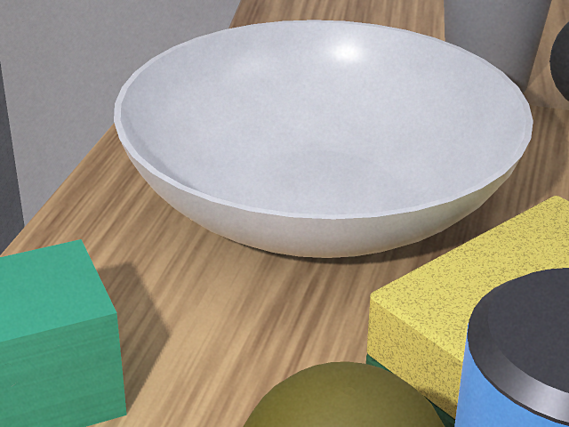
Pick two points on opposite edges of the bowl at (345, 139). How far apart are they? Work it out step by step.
Real span: about 17.7 cm
Opposite edges: (117, 131), (526, 146)
Apparent span = sqrt((526 - 117)^2 + (146 - 131)^2) = 409 px
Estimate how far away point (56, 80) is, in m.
2.02
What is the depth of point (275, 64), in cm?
57.8
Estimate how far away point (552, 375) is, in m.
0.23
